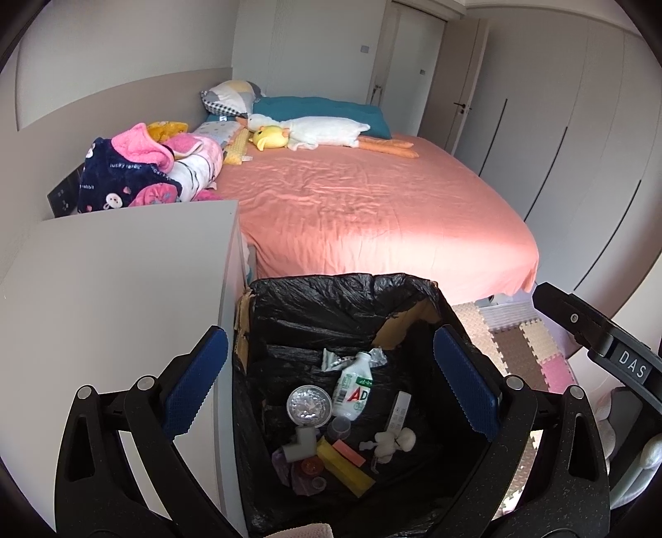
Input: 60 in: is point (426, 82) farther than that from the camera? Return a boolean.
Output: true
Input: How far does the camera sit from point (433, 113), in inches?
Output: Depth: 99.5 in.
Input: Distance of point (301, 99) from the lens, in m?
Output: Estimated at 1.598 m.
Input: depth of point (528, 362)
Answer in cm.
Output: I'd say 104.6 cm.
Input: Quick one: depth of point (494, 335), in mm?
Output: Close to 1166 mm.
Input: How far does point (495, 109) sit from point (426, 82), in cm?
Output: roughly 214.3 cm
